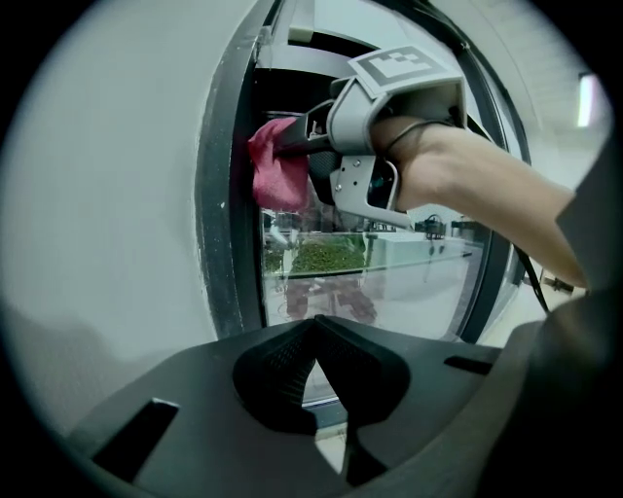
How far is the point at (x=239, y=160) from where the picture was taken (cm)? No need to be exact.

14

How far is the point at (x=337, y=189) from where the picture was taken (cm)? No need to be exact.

12

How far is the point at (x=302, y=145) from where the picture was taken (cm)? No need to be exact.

13

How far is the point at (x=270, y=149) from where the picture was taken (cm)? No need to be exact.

16

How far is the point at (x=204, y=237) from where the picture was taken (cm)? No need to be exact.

12

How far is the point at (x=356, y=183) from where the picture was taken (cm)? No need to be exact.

11

